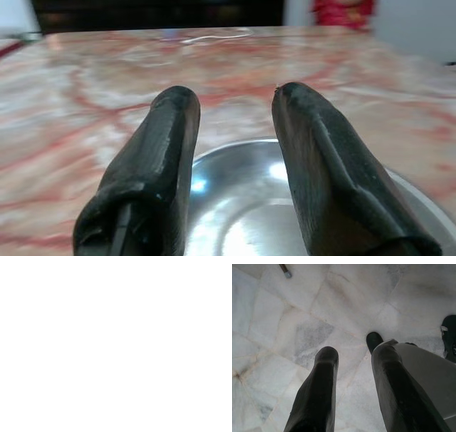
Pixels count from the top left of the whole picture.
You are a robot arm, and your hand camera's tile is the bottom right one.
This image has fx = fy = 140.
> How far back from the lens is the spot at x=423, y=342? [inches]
22.9 in
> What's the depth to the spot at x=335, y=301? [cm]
59.2 cm
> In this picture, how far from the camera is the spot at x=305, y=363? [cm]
66.0 cm
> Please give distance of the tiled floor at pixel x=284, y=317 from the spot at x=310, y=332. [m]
0.135 m
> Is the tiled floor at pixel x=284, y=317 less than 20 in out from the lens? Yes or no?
no
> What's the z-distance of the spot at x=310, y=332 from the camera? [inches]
24.8 in
